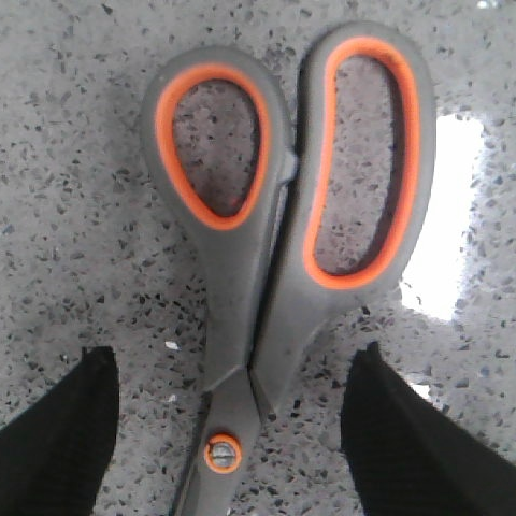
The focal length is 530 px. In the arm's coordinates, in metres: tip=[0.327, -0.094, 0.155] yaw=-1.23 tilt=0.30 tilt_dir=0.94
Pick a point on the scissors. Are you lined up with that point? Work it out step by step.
Scissors: at (272, 296)
Going straight down, the gripper lands at: (248, 345)
Offset right in the image: about 0.006 m
Offset up in the image: about 0.015 m
Image right, in the arm's axes = (cos(yaw), sin(yaw)) = (cos(-1.23), sin(-1.23)) = (0.334, -0.942)
Image up, in the arm's axes = (-sin(yaw), cos(yaw)) = (0.942, 0.334)
Move = offset right * image right + offset up * image up = 0.006 * (0.334, -0.942) + 0.015 * (0.942, 0.334) = (0.016, -0.001) m
Target = tip + move = (0.327, -0.094) + (0.016, -0.001) = (0.343, -0.095) m
Length of the move = sqrt(0.016^2 + (-0.001)^2) = 0.016 m
Lined up (within 0.02 m)? 0.016 < 0.02, so yes
